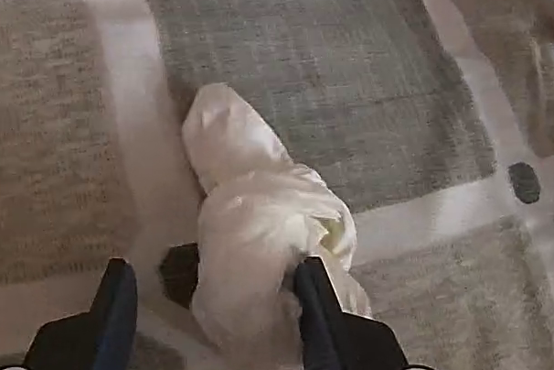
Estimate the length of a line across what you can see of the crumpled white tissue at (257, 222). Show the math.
Physical size ≈ 3.8 cm
Edges: (197, 276), (316, 171)
Apparent size = √((316 − 197)² + (276 − 171)²) = 159 px
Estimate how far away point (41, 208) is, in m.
0.131
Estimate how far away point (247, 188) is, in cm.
12.7
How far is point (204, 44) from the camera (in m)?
0.166
